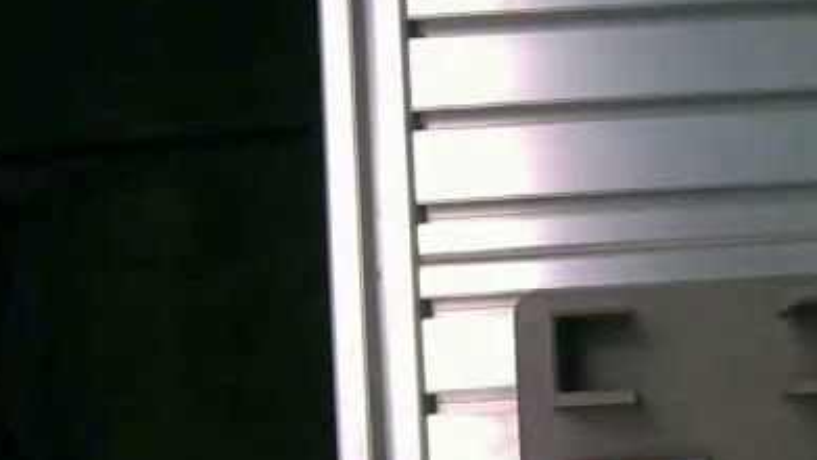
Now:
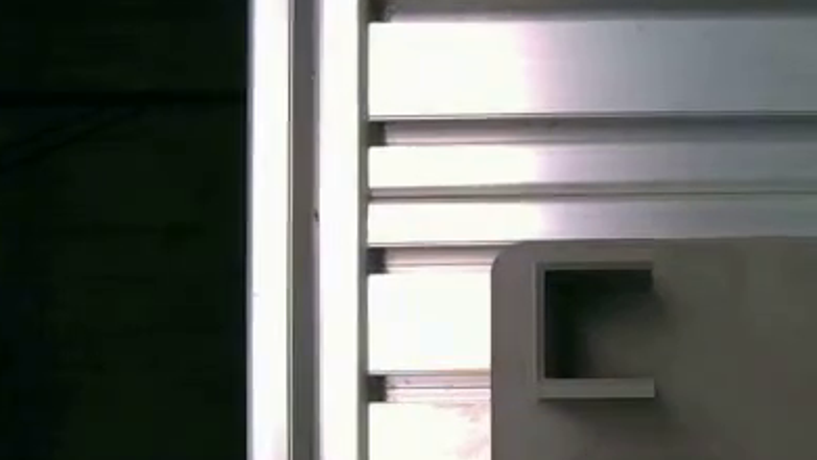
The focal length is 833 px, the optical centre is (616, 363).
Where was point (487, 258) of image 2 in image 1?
[511, 302]
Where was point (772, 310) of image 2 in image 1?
[722, 333]
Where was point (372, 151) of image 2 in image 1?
[420, 227]
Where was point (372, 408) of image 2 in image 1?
[430, 419]
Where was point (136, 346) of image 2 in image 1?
[169, 369]
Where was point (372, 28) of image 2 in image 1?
[416, 135]
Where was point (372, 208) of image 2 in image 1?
[422, 269]
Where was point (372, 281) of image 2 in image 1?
[425, 323]
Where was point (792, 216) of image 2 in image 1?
[736, 262]
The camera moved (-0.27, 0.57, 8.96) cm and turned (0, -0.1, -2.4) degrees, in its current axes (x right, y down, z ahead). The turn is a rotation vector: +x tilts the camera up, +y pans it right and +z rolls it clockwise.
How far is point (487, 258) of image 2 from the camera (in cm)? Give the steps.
Match in image 1: (511, 302)
Lens distortion: small
Corrected for the turn = (511, 302) rotated by (0, 0.1, 2.4) degrees = (515, 298)
Disparity in y = 298 - 258 = 40 px
Pixels from centre = 298 - 363 = -65 px
Depth = (focal length * move down - pixels from centre * move ahead) / disparity = (833 * 0.57 - (-65) * 8.96) / 40 = (474.81 - (-582.4)) / 40 = 1057.21 / 40 = 26.4 cm
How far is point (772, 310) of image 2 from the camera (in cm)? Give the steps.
Match in image 1: (722, 333)
Lens distortion: small
Corrected for the turn = (722, 333) rotated by (0, 0.1, 2.4) degrees = (725, 337)
Disparity in x = 725 - 772 = -47 px
Pixels from centre = 725 - 616 = 109 px
Depth = (focal length * move right - pixels from centre * move ahead) / disparity = (833 * (-0.27) - 109 * 8.96) / (-47) = (-224.91 - 976.64) / (-47) = -1201.55 / (-47) = 25.6 cm
